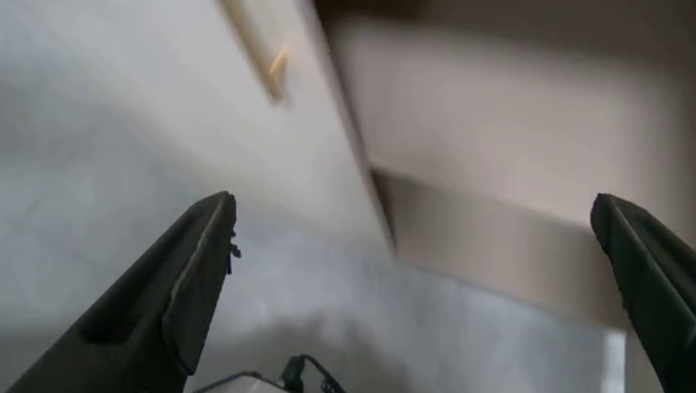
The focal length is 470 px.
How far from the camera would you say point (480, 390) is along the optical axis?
752 mm

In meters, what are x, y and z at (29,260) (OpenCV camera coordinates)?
(-0.438, 0.089, 0.680)

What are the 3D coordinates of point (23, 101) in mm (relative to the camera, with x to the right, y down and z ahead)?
(-398, -117, 615)

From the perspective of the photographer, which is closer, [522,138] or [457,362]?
[522,138]

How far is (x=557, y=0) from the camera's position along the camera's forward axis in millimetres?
605

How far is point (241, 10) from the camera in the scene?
335 millimetres

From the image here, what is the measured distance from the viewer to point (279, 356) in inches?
34.90

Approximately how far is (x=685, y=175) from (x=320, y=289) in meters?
0.64

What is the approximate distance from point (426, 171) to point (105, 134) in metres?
0.47

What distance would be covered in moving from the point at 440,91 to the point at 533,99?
0.380 ft

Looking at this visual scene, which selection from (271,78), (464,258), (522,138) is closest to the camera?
(271,78)

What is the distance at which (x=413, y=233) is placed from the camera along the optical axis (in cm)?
81.0

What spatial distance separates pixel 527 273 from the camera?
0.72 metres

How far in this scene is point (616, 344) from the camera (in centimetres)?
71.5

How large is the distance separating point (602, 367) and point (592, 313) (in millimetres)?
115

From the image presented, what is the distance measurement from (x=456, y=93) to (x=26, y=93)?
534 mm

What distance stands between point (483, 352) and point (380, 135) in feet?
1.40

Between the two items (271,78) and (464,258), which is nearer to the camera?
(271,78)

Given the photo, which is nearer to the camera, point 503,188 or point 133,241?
point 503,188

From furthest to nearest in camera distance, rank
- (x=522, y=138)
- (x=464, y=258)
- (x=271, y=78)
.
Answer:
(x=464, y=258)
(x=522, y=138)
(x=271, y=78)

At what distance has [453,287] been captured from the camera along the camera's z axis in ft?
2.74

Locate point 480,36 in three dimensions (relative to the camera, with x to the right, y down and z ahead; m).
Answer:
(0.176, -0.211, 0.618)

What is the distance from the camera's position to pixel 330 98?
400mm
